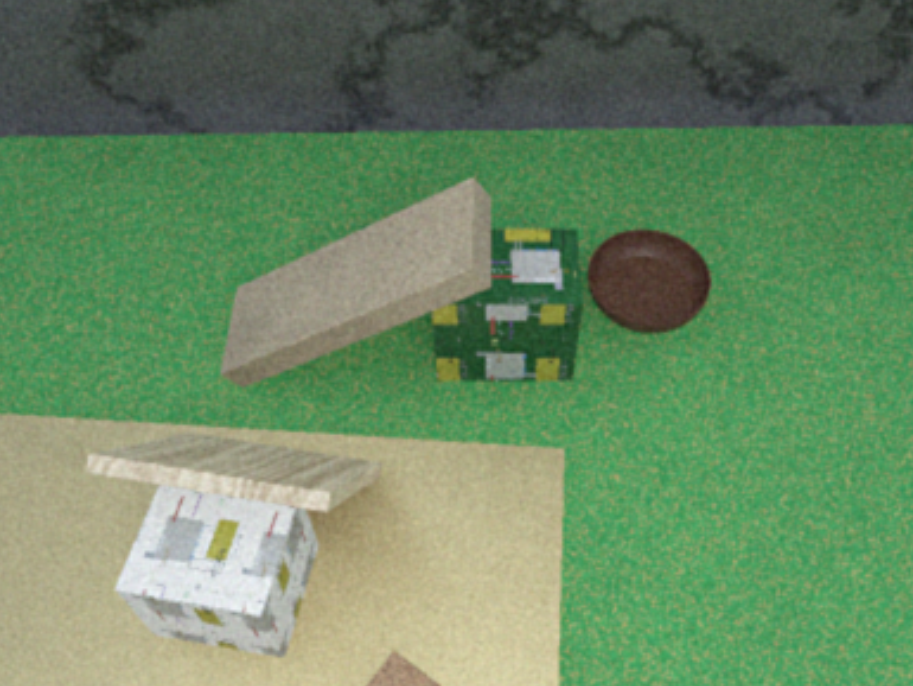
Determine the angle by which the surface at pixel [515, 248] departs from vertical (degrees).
90 deg.
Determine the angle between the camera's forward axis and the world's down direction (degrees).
35 deg.
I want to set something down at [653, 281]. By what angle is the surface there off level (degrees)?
0 deg.
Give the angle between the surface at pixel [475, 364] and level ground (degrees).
90 deg.
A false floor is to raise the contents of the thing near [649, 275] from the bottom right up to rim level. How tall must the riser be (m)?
0.02 m.
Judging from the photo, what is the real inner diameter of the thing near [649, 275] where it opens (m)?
0.08 m.
